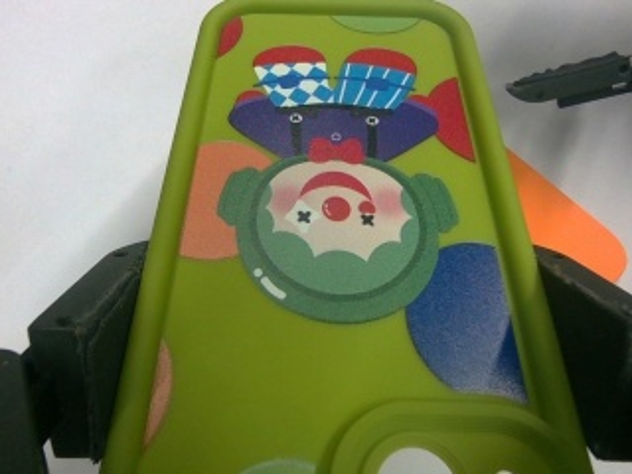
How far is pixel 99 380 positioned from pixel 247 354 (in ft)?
0.072

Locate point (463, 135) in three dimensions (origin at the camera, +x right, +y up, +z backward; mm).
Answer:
(30, 21, -91)

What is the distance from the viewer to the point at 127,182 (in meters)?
0.199

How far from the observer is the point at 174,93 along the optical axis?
0.226 meters

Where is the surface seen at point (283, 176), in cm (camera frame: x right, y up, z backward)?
(-0.6, 1.2, -8.3)

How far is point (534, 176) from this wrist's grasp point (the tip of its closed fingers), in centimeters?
13.5

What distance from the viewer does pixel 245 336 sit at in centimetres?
6.9

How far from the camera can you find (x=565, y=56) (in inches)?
10.11

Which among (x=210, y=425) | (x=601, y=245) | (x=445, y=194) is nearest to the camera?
(x=210, y=425)

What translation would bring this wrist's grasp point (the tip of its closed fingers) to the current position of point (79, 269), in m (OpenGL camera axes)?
(-0.105, -0.006, -0.064)

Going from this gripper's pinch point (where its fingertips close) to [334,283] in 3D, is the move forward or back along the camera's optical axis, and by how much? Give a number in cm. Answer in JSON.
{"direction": "back", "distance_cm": 4.1}

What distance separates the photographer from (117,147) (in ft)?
0.683

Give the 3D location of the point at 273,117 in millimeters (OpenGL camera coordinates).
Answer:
(-9, 25, -91)

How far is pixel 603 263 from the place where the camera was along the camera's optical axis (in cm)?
18.4

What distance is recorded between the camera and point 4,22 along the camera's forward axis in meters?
0.243

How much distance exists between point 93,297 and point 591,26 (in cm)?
31.9

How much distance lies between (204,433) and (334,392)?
2.0cm

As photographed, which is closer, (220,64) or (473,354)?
(473,354)

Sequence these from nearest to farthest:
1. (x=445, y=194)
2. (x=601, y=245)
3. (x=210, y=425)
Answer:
1. (x=210, y=425)
2. (x=445, y=194)
3. (x=601, y=245)

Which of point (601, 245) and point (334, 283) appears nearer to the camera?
point (334, 283)

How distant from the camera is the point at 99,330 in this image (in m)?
0.061

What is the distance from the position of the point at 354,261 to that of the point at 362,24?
66 millimetres

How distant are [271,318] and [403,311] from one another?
0.072 feet

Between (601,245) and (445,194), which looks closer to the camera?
(445,194)

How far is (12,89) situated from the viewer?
0.725 feet

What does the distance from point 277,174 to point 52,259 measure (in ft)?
0.478

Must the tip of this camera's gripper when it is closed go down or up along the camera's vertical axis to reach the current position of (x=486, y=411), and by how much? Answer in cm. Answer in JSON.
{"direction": "down", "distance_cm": 1.8}
